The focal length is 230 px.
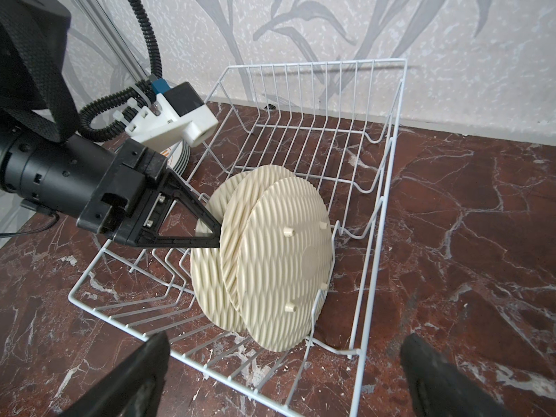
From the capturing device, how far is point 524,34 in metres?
0.317

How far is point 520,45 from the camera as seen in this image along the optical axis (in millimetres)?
326

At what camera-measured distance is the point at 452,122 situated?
0.439m

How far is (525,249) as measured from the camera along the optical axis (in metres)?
0.297

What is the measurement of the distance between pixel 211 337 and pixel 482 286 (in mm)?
364

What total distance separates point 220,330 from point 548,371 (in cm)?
37.7

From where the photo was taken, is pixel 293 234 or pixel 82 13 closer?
pixel 293 234

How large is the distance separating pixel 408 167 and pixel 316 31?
11.25 inches

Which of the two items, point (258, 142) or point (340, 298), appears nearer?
point (340, 298)

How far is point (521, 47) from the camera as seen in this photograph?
327 mm

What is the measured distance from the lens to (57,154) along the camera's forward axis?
0.550 feet

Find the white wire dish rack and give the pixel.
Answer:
(395, 108)

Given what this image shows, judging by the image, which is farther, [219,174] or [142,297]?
[219,174]

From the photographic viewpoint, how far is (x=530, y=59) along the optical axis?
33.2 centimetres

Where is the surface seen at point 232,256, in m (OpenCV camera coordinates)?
(-0.042, 0.042, 0.220)

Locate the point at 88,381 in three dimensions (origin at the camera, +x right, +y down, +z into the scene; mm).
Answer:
(-276, 235, 343)

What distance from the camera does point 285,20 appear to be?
17.44 inches

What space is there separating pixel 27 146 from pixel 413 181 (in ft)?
1.477
